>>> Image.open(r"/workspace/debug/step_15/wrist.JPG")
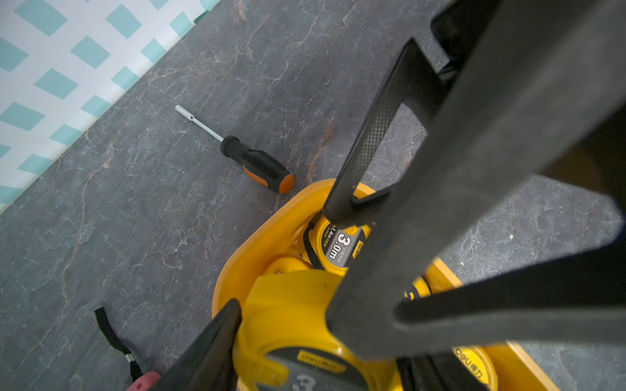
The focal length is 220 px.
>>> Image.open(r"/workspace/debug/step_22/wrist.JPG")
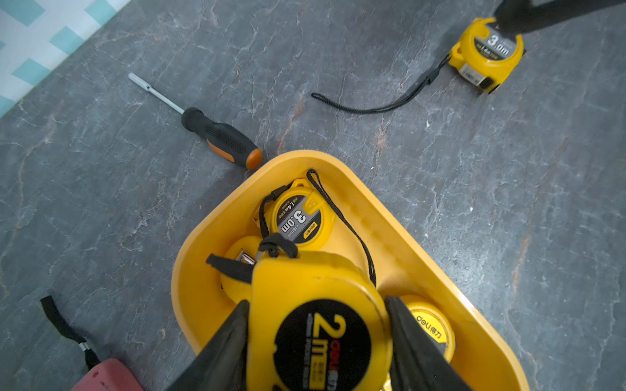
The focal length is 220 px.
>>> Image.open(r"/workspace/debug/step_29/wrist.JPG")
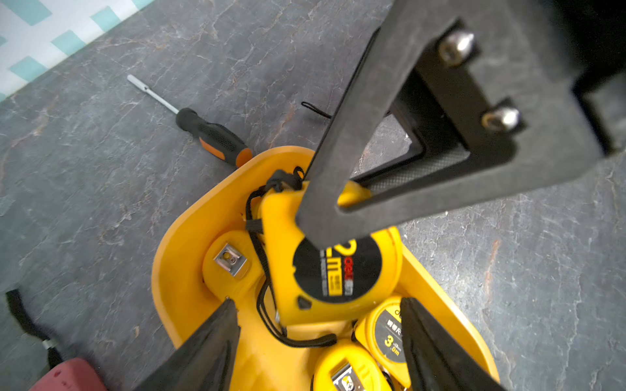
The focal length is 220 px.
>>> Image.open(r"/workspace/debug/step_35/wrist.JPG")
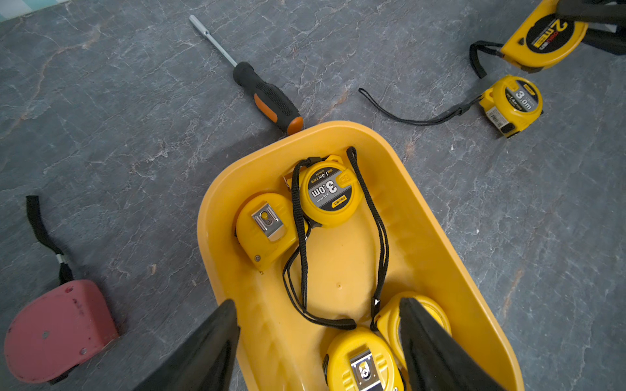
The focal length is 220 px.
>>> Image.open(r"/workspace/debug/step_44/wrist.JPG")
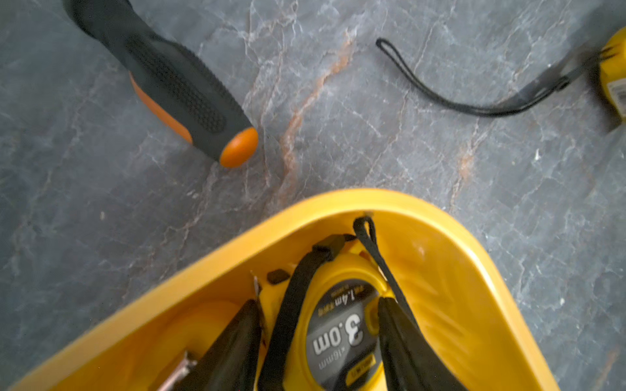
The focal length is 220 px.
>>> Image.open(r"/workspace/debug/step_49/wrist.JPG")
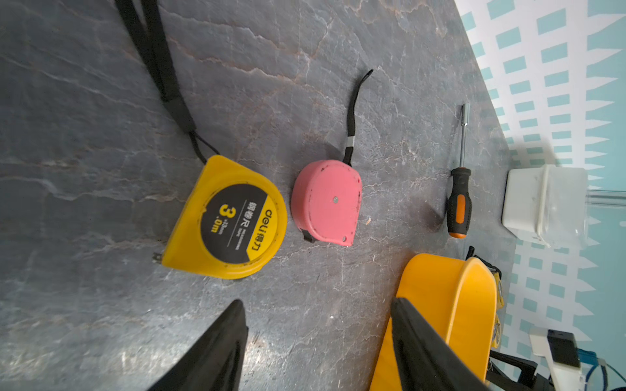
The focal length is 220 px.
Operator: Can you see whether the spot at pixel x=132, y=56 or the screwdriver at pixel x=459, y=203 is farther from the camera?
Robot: the screwdriver at pixel x=459, y=203
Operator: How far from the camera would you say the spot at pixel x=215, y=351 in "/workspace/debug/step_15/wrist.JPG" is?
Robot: approximately 7.0 centimetres
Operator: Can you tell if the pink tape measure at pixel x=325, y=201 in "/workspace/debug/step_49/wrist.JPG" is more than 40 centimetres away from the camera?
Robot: no
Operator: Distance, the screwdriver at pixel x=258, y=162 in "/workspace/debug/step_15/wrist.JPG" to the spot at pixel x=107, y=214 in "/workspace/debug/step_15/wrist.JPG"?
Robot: approximately 22.1 centimetres
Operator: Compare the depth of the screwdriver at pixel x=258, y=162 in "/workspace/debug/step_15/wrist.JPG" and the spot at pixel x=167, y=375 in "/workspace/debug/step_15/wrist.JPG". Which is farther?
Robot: the screwdriver at pixel x=258, y=162 in "/workspace/debug/step_15/wrist.JPG"
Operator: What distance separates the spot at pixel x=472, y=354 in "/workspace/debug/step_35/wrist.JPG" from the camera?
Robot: approximately 17.5 centimetres
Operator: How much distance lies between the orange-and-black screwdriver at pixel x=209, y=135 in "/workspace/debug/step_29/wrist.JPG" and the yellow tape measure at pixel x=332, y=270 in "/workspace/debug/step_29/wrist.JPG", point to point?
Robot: approximately 20.5 centimetres
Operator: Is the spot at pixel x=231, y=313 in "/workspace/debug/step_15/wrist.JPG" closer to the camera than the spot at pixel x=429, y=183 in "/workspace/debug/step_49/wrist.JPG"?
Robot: yes
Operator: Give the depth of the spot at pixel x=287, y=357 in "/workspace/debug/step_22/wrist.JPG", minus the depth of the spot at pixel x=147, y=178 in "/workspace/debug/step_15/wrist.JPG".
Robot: -21.0 centimetres
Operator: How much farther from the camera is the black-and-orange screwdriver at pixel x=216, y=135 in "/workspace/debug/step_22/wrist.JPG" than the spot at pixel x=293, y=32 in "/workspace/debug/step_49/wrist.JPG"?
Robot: 5.9 centimetres
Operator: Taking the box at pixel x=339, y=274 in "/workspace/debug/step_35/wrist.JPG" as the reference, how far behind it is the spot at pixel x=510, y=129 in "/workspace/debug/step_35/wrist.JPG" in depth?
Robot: approximately 4.6 centimetres
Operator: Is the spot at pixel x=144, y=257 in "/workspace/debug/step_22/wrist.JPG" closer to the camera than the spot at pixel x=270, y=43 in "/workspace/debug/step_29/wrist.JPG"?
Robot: yes
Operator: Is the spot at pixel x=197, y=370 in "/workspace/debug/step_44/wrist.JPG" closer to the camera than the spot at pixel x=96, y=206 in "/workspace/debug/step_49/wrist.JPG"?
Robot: yes
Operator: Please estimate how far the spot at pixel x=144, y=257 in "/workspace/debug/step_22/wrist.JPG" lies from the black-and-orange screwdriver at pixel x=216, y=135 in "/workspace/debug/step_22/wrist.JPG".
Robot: approximately 14.5 centimetres
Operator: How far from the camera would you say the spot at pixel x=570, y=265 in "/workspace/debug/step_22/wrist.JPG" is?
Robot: approximately 20.7 centimetres
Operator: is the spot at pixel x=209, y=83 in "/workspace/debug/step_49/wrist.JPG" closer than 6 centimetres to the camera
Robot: no
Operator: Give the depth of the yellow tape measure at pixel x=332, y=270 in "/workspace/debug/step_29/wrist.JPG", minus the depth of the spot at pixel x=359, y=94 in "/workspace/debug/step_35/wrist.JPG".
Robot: -18.9 centimetres
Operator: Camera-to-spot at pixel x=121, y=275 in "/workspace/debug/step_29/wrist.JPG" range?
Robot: approximately 22.1 centimetres
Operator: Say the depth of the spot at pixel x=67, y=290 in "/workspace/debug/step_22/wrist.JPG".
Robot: approximately 22.9 centimetres
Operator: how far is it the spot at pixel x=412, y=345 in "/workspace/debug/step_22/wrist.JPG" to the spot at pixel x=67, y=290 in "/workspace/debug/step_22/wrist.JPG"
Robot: approximately 33.9 centimetres
